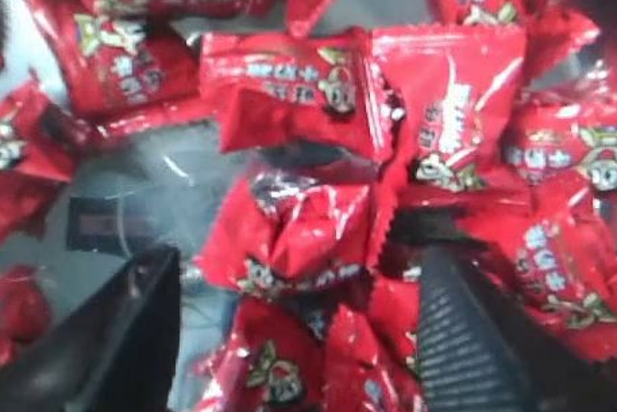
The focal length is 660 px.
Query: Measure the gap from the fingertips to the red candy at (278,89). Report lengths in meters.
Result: 0.038 meters
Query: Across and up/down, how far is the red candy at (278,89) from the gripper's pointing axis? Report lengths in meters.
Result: left: 0.004 meters, then up: 0.032 meters
